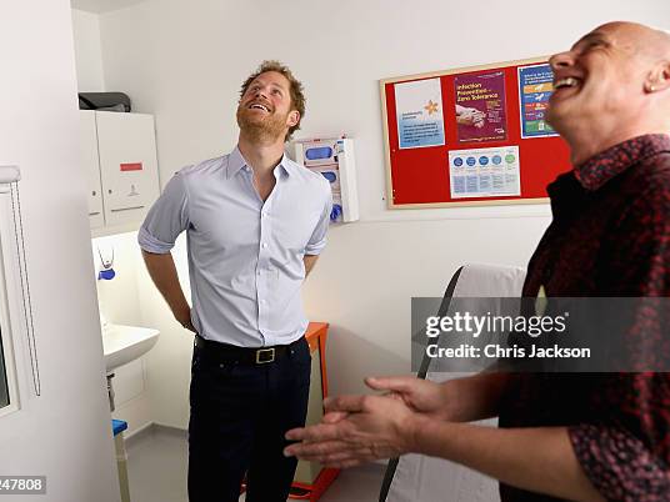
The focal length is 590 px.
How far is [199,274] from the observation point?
201 centimetres

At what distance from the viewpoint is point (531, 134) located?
263cm

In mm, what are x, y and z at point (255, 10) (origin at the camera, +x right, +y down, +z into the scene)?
(-421, -1277, 3144)

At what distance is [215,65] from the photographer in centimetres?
329

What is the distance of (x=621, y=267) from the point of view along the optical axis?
2.38 feet

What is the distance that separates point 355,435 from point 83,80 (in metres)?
3.19

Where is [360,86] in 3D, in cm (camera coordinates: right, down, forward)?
(13, -82, 294)

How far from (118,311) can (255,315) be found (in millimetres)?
1922

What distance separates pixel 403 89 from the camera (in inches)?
112

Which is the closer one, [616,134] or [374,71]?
[616,134]

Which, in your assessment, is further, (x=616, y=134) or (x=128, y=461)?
(x=128, y=461)

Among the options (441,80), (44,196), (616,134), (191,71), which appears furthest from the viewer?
(191,71)

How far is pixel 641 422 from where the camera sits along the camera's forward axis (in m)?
0.67

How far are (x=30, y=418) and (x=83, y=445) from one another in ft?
0.78

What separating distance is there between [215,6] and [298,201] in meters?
1.71

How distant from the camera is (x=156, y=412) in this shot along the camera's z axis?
12.3ft

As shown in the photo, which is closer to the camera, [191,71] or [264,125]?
[264,125]

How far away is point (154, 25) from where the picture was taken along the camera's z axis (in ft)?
11.3

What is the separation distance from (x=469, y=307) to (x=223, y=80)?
1875 millimetres

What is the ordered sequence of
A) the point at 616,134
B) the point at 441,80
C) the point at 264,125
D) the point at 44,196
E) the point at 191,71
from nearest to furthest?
the point at 616,134 < the point at 44,196 < the point at 264,125 < the point at 441,80 < the point at 191,71

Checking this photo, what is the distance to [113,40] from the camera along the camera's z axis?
11.7 feet

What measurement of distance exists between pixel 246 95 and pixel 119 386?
2.21 meters

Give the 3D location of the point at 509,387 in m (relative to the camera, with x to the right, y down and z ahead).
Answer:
(0.31, 0.24, 1.04)
